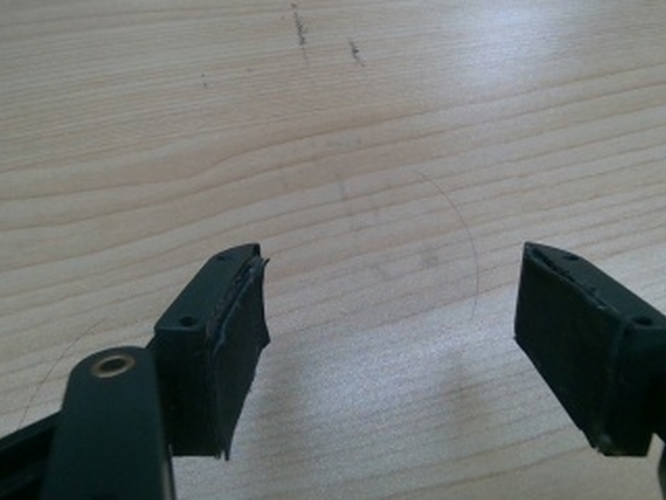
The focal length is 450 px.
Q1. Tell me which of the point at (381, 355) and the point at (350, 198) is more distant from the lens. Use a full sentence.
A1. Of the point at (381, 355) and the point at (350, 198), the one with the larger depth is the point at (350, 198).

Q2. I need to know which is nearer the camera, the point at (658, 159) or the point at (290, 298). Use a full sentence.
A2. When the point at (658, 159) and the point at (290, 298) are compared by distance to the camera, the closer is the point at (290, 298).

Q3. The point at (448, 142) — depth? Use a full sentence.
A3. Measured from the camera, the point at (448, 142) is 169 mm away.

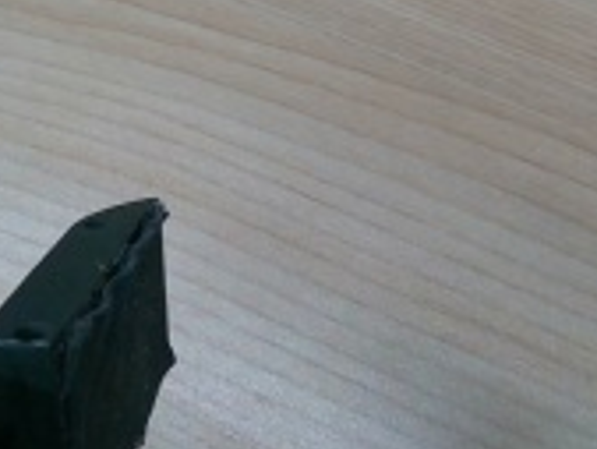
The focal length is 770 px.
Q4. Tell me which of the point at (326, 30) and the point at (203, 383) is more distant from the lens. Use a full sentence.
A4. Of the point at (326, 30) and the point at (203, 383), the one with the larger depth is the point at (326, 30).

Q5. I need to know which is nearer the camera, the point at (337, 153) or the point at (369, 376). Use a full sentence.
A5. When the point at (337, 153) and the point at (369, 376) are compared by distance to the camera, the closer is the point at (369, 376).

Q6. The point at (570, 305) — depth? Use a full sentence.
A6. Measured from the camera, the point at (570, 305) is 146 mm away.

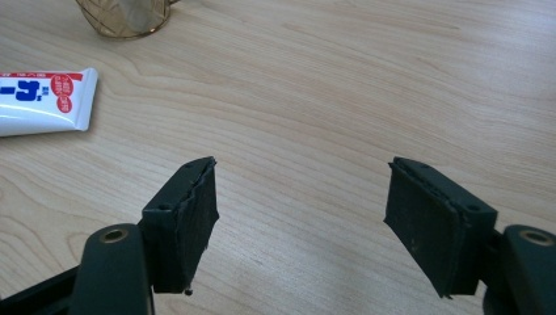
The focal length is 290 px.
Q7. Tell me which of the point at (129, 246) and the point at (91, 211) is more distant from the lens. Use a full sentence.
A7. Of the point at (129, 246) and the point at (91, 211), the one with the larger depth is the point at (91, 211).

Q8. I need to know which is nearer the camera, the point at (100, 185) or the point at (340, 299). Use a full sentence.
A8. When the point at (100, 185) and the point at (340, 299) are compared by distance to the camera, the closer is the point at (340, 299).

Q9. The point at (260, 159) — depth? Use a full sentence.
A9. Measured from the camera, the point at (260, 159) is 173 mm away.

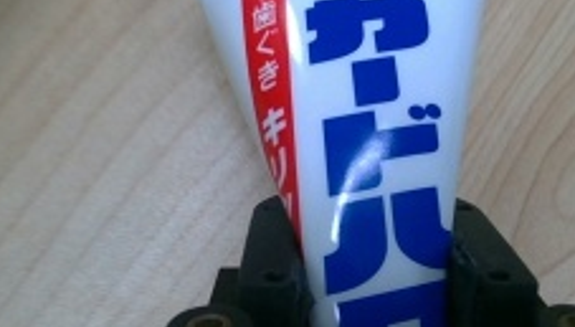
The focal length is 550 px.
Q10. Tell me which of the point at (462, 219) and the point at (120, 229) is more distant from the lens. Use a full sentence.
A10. Of the point at (462, 219) and the point at (120, 229), the one with the larger depth is the point at (120, 229).

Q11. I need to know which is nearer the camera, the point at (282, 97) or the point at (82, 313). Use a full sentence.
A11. When the point at (282, 97) and the point at (82, 313) are compared by distance to the camera, the closer is the point at (282, 97).

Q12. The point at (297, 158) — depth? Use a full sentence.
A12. Measured from the camera, the point at (297, 158) is 85 mm away.

